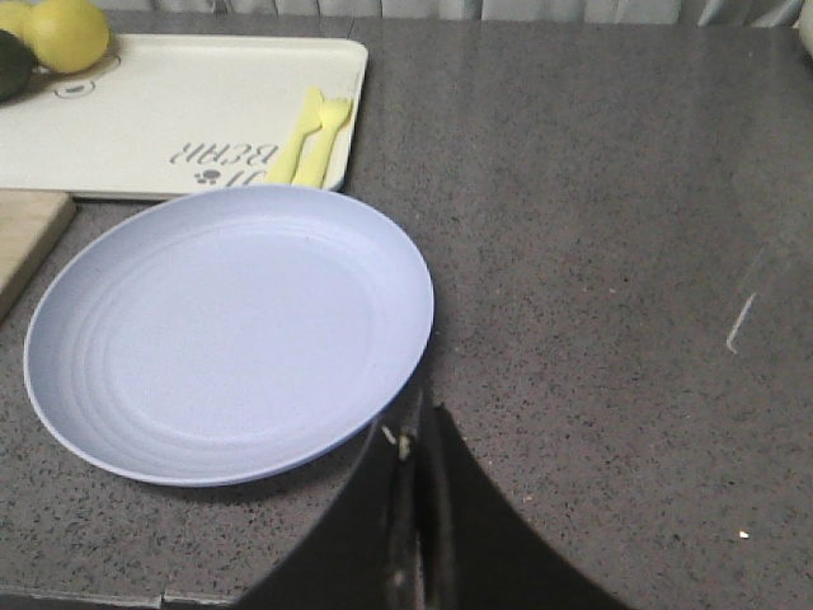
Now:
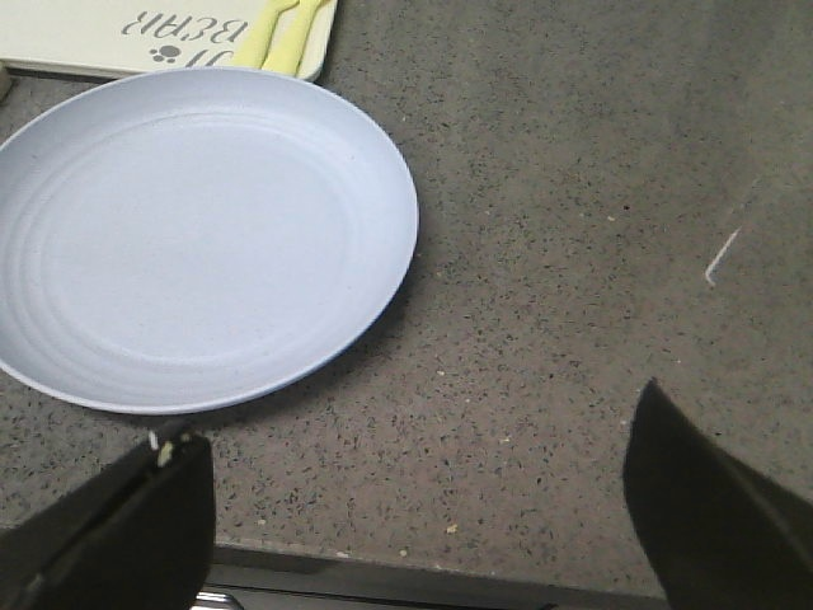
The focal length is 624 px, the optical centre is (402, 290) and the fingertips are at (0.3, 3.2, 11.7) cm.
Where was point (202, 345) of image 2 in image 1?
[246, 423]
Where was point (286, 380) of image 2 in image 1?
[322, 449]
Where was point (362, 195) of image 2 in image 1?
[383, 284]
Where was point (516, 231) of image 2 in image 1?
[525, 307]
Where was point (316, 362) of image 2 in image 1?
[348, 432]
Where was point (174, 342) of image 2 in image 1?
[221, 423]
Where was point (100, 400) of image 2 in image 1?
[159, 476]
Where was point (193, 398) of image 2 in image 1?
[240, 470]
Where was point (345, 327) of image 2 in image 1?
[372, 401]
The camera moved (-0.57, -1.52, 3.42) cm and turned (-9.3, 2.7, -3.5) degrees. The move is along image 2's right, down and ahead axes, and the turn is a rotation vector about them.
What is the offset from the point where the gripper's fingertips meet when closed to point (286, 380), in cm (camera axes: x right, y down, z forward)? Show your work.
Match in image 1: (322, 449)
Lens distortion: small
Corrected for the turn = (322, 449) rotated by (9.3, -2.7, 3.5) degrees = (288, 339)
Parallax in y = 339 - 380 = -41 px
Pixels from centre = 339 - 290 = 49 px
Depth = (focal length × move down - pixels from centre × move ahead) / parallax = (624 × (-1.52) - 49 × 3.42) / (-41) = (-948.48 - 167.58) / (-41) = -1116.06 / (-41) = 27.2 cm
Right of the camera = (x - centre x) × depth / focal length = (286 - 402) × 27.2 / 624 = -5.1 cm
Down from the camera = (y - centre y) × depth / focal length = (380 - 290) × 27.2 / 624 = 3.9 cm
From the fingertips = (right, down, depth) - fingertips = (-5.1, 3.9, 27.2) - (0.3, 3.2, 11.7) = (-5.4, 0.7, 15.5) cm
Would closing now pinch that exact spot? no
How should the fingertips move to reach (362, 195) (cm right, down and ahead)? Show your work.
Match in image 1: (383, 284)
Lens distortion: small
Corrected for the turn = (383, 284) rotated by (9.3, -2.7, 3.5) degrees = (356, 179)
Parallax in y = 179 - 195 = -16 px
Pixels from centre = 179 - 290 = -111 px
Depth = (focal length × move down - pixels from centre × move ahead) / parallax = (624 × (-1.52) - (-111) × 3.42) / (-16) = (-948.48 - (-379.62)) / (-16) = -568.86 / (-16) = 35.6 cm
Right of the camera = (x - centre x) × depth / focal length = (362 - 402) × 35.6 / 624 = -2.3 cm
Down from the camera = (y - centre y) × depth / focal length = (195 - 290) × 35.6 / 624 = -5.4 cm
From the fingertips = (right, down, depth) - fingertips = (-2.3, -5.4, 35.6) - (0.3, 3.2, 11.7) = (-2.6, -8.6, 23.9) cm
Would closing now pinch that exact spot? no
